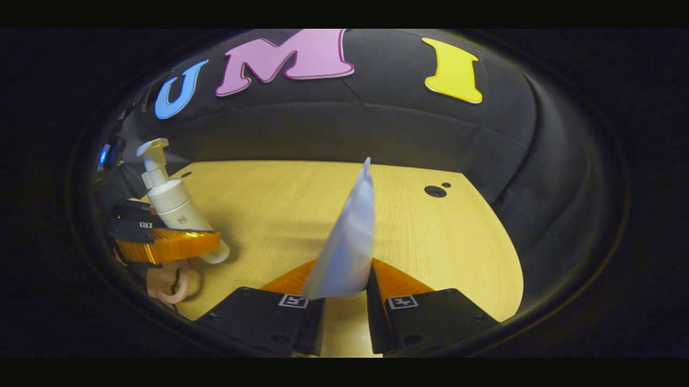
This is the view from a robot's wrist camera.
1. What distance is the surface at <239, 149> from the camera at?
18.8 in or so.
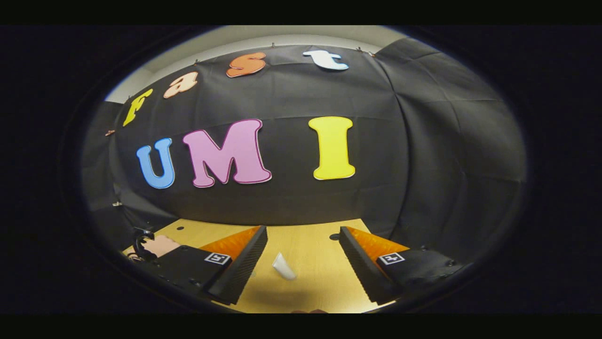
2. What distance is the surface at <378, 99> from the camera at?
16.9 in or so.
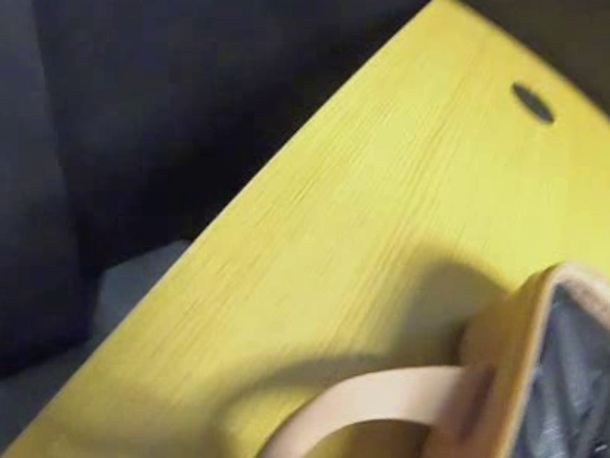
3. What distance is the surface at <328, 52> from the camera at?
23.3 in or so.
